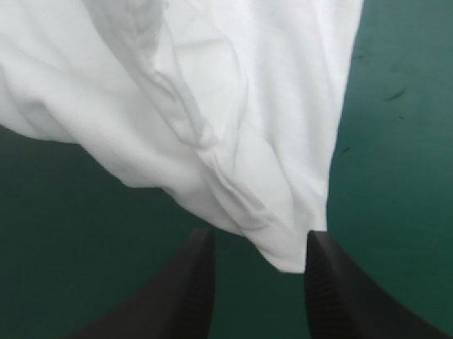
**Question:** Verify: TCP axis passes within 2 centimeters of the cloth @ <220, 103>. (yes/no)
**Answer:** no

